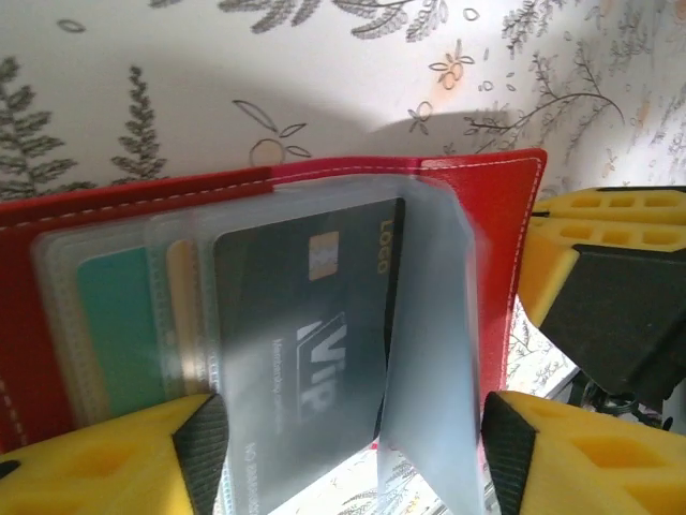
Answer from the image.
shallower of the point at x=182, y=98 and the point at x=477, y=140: The point at x=182, y=98.
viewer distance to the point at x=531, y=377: 26.3 centimetres.
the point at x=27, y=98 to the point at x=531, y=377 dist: 27.8 centimetres.
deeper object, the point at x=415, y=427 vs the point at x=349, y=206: The point at x=415, y=427.
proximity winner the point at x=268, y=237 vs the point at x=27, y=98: The point at x=27, y=98.
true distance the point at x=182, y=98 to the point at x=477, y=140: 9.9 centimetres.
